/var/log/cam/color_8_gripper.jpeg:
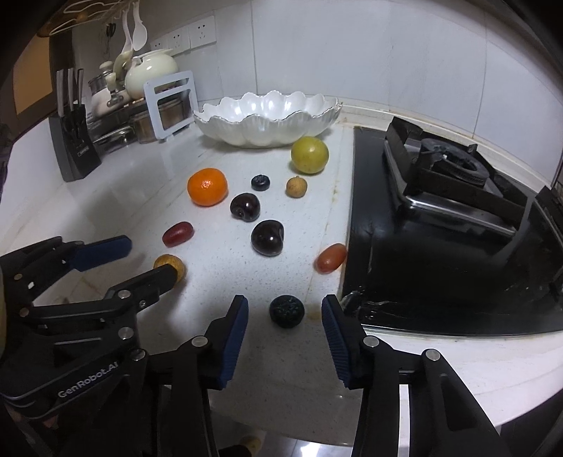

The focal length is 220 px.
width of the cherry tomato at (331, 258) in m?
0.02

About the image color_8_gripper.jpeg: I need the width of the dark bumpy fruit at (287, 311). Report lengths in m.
0.02

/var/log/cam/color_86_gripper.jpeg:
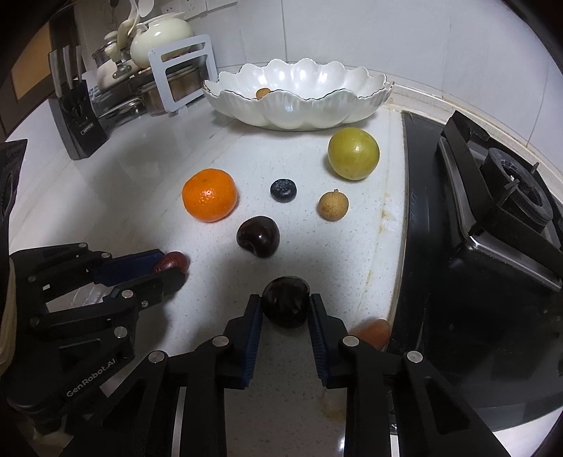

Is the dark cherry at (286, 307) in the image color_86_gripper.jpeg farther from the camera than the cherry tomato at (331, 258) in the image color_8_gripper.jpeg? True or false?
false

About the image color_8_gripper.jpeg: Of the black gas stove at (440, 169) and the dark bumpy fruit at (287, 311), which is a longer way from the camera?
black gas stove

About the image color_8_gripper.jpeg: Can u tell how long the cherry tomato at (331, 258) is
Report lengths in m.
0.03

